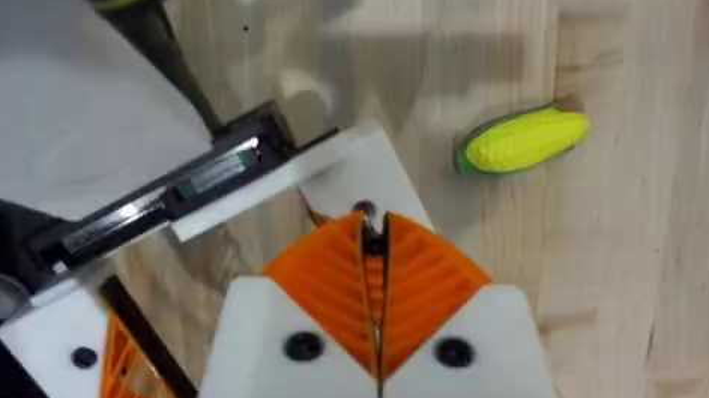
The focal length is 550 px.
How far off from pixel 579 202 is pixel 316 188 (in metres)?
0.255

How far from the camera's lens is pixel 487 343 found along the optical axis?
0.123 metres

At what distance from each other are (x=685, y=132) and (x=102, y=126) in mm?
381

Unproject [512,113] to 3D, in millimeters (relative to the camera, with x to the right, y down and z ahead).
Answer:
(110, -60, 381)

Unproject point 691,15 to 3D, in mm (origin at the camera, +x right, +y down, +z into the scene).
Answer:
(225, -123, 364)

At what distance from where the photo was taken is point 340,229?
168 millimetres

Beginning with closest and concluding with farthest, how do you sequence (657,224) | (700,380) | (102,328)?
(102,328)
(657,224)
(700,380)

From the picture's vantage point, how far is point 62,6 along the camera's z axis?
0.115 m

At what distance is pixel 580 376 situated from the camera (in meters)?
0.431

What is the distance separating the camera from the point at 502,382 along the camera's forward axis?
0.366ft

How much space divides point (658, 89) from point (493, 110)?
0.114 m

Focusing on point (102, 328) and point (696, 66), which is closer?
point (102, 328)

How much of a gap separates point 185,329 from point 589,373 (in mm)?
319

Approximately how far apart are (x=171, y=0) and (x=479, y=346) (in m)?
0.327

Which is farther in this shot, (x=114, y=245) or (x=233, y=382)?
(x=114, y=245)

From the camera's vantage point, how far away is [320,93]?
379mm

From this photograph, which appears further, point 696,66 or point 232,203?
point 696,66

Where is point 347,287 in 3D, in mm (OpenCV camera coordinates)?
(-2, 24, 146)

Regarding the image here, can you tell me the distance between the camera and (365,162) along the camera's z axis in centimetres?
21.3

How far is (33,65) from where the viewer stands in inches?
4.86

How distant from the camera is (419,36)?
0.369m

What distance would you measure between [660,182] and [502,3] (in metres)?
0.172

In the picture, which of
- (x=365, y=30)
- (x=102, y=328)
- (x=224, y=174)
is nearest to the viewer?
(x=224, y=174)
